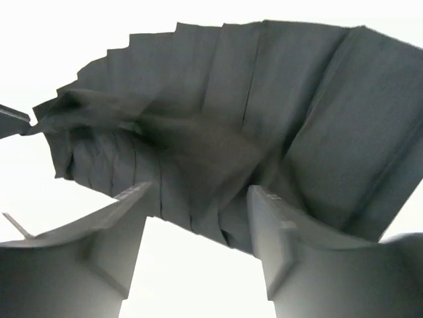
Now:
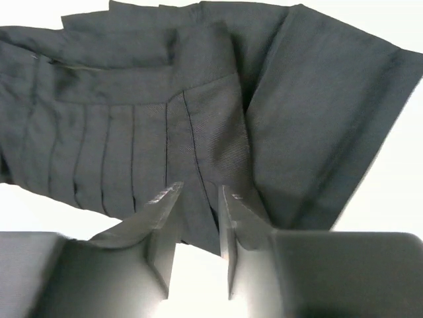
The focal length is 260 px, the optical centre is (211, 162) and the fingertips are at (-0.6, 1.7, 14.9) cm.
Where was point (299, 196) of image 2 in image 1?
[348, 207]
